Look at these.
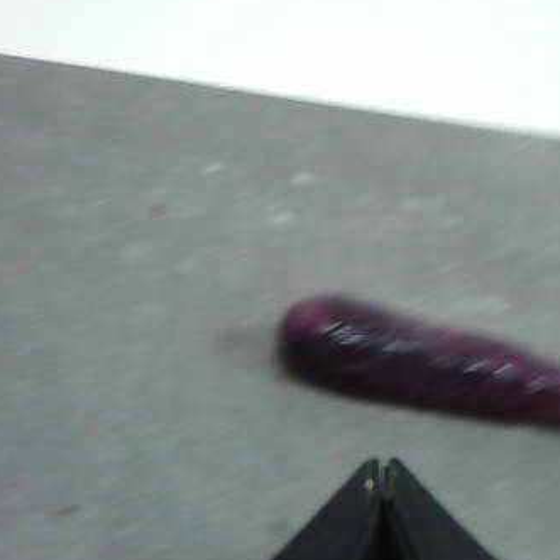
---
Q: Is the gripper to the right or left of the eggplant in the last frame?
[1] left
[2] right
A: [1] left
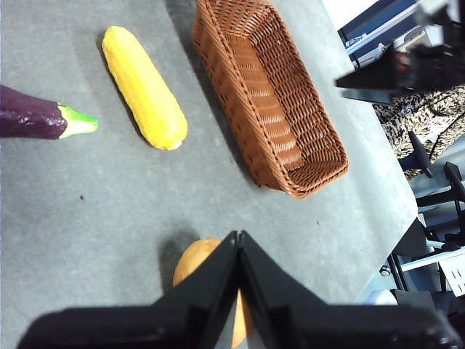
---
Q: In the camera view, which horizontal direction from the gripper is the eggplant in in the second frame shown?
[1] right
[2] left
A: [2] left
